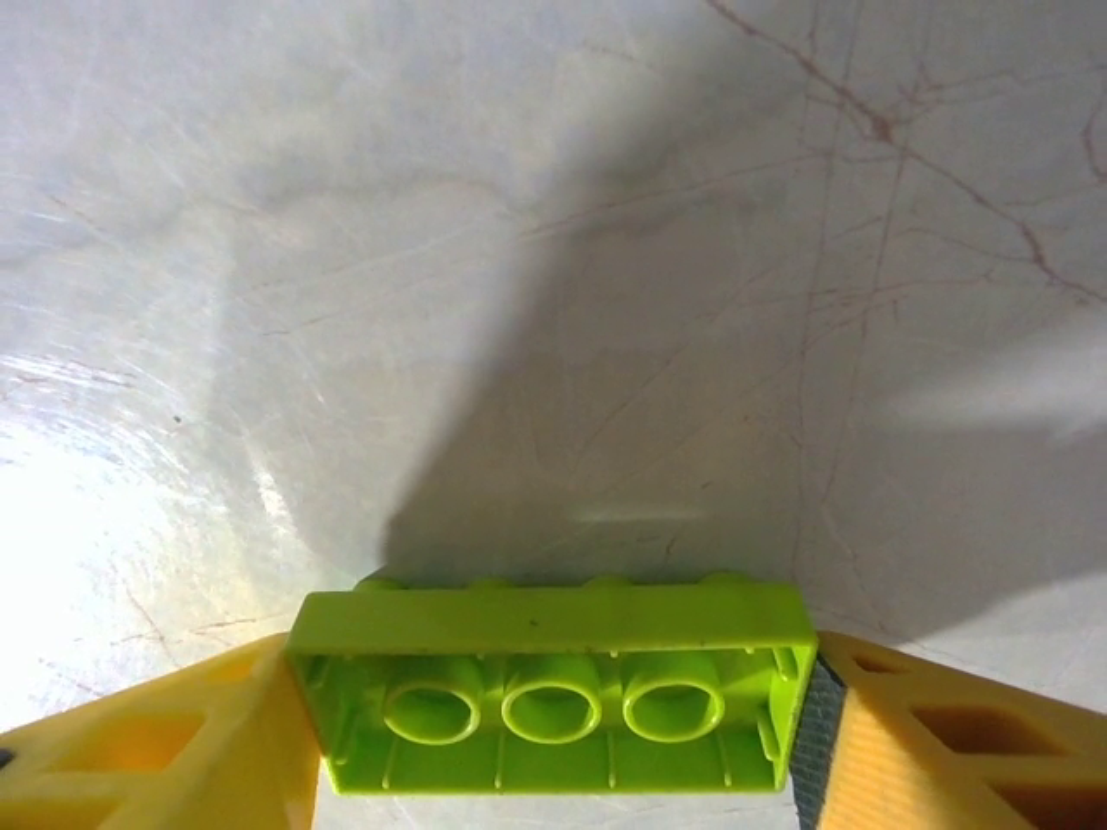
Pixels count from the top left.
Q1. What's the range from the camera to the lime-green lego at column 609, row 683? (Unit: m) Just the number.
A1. 0.089

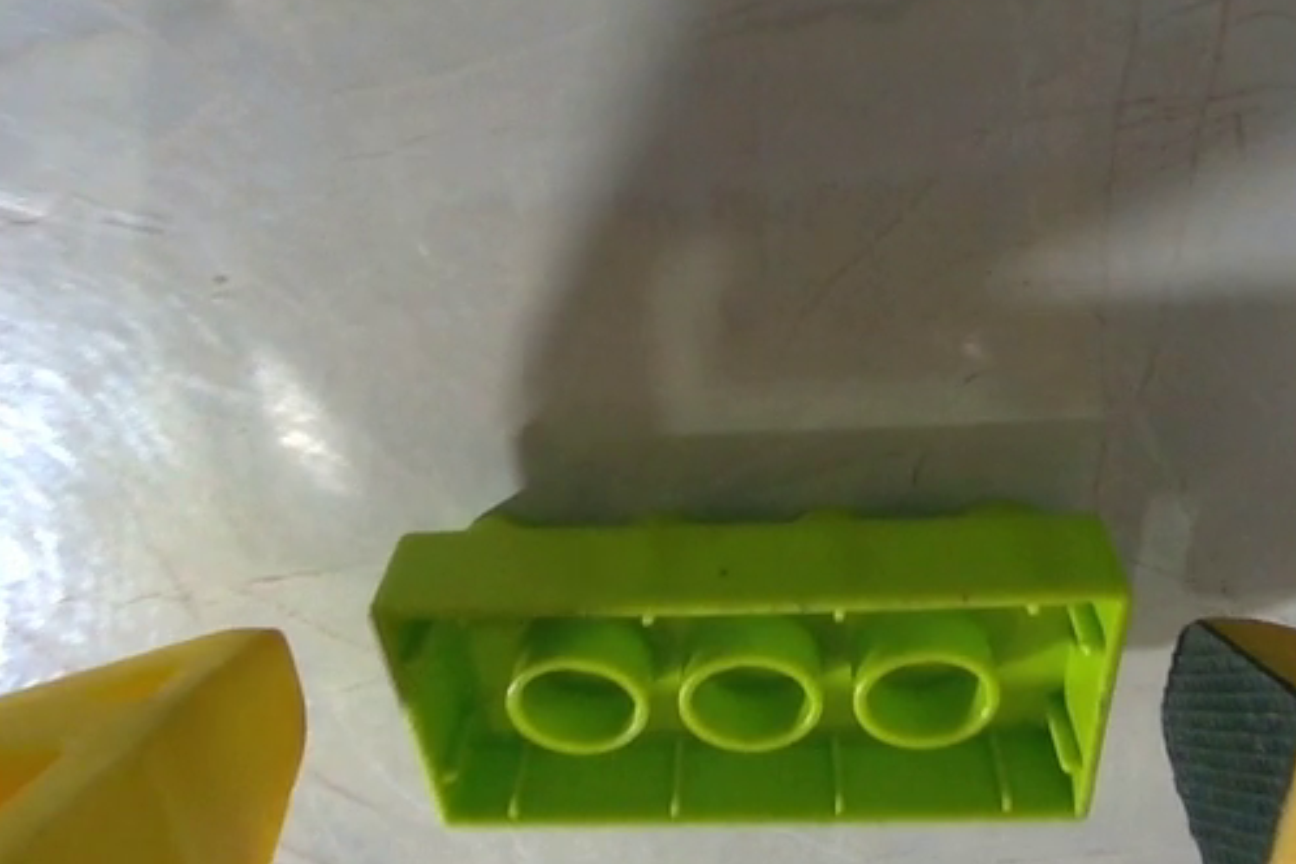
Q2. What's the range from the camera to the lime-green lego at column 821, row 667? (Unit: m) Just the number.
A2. 0.092

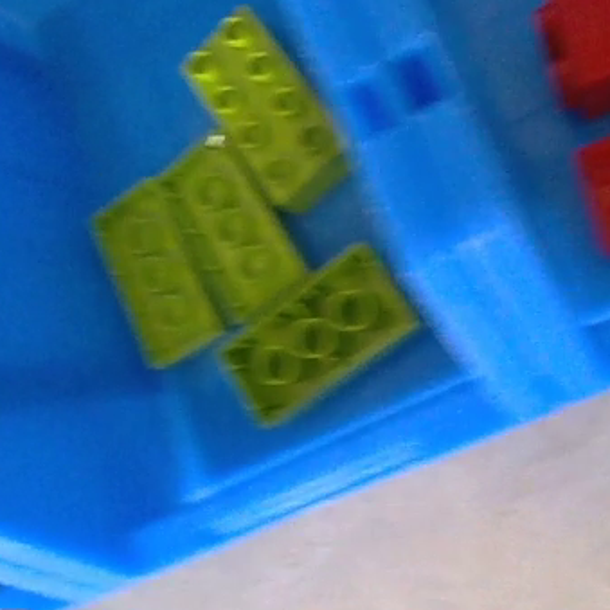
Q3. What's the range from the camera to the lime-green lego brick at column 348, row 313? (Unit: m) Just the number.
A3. 0.233

